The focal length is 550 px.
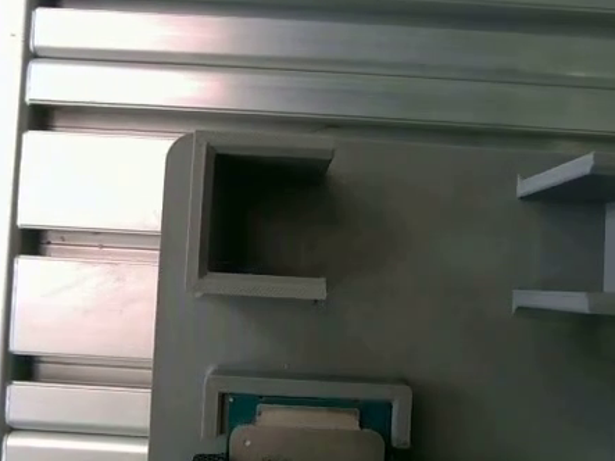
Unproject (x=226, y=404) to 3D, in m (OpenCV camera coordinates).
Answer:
(-0.023, 0.049, 0.152)

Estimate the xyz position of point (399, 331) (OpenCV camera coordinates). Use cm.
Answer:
(2.7, 3.0, 16.7)

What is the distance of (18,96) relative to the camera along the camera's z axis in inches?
6.77

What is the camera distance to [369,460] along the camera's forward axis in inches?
5.84

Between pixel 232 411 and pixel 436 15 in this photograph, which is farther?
pixel 436 15

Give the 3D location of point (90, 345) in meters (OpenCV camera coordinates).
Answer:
(-0.068, 0.036, 0.167)

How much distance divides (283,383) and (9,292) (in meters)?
0.09

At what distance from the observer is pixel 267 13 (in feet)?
0.59

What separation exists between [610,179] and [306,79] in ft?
0.30

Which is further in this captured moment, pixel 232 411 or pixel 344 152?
pixel 344 152

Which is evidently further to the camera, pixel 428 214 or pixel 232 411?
pixel 428 214

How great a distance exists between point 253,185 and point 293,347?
0.05 metres

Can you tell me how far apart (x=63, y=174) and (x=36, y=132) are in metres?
0.02

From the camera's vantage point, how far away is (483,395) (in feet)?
0.55

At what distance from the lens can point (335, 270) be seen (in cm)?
16.7

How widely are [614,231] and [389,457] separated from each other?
94 millimetres

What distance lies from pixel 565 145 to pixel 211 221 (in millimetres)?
119

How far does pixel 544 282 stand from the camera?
171 millimetres

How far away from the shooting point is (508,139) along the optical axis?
0.18 meters

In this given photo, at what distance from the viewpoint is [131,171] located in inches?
6.79

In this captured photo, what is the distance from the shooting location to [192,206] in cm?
12.8
